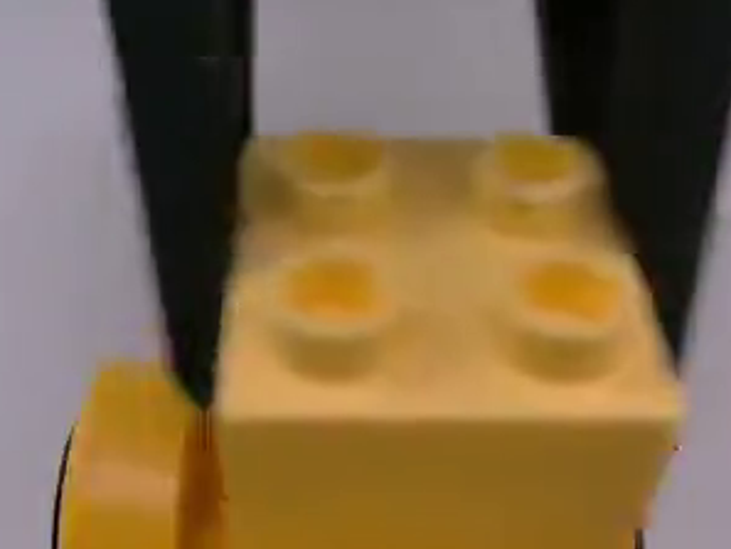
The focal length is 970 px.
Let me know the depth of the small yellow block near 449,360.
7.4cm.
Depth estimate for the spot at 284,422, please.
7.0cm.
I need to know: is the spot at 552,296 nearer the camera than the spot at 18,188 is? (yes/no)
Yes.
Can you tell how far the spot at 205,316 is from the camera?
7.9cm.
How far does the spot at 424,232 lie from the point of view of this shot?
8.4cm.
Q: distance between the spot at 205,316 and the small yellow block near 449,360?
2.1cm.
